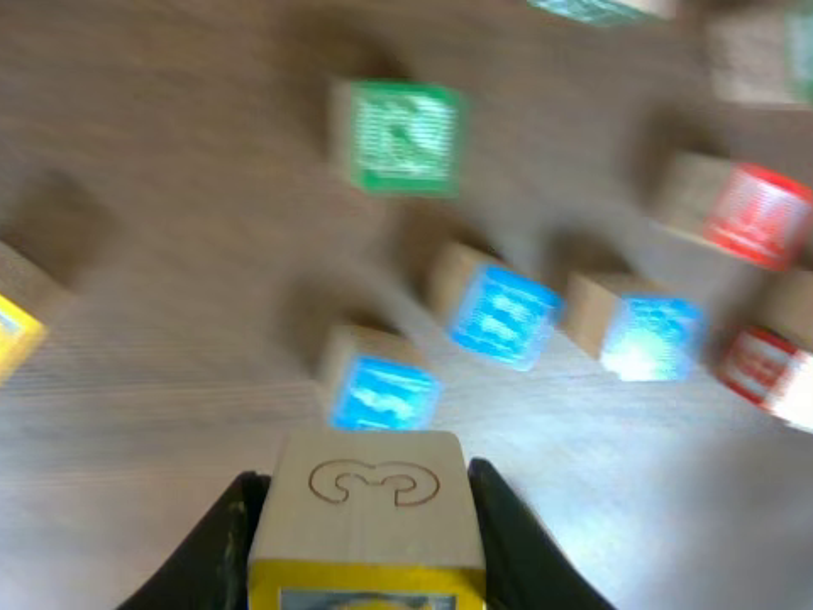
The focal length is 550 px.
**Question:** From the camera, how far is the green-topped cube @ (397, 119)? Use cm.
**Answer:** 15.8

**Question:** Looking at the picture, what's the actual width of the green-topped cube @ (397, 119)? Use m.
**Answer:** 0.031

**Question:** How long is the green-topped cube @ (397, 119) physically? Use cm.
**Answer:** 4.6

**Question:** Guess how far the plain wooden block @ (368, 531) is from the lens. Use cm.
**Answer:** 7.0

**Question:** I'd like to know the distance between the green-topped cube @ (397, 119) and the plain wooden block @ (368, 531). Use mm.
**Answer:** 121

